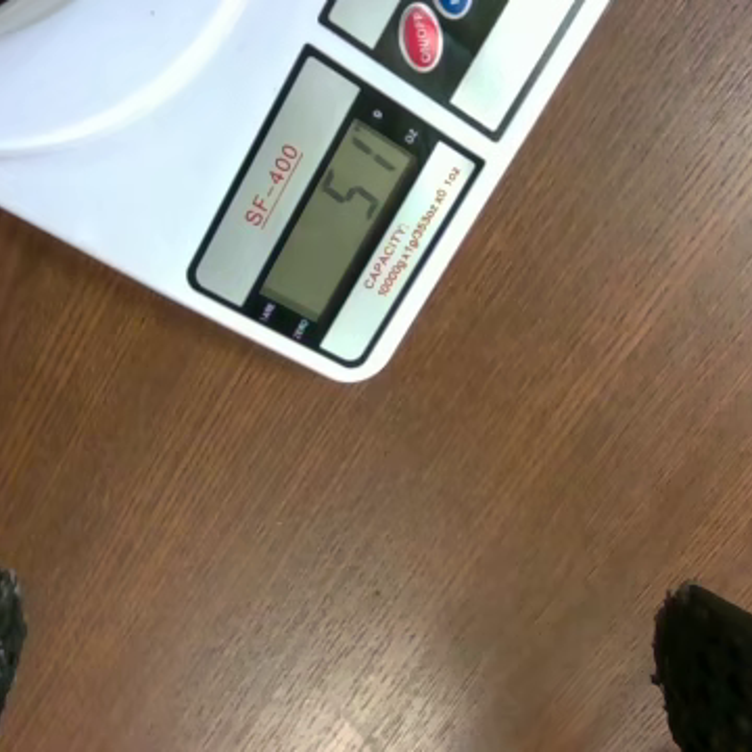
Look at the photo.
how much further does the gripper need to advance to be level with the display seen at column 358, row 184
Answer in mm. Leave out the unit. 113
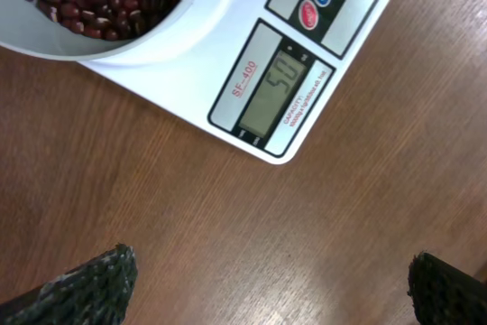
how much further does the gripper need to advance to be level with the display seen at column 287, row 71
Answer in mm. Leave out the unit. 114
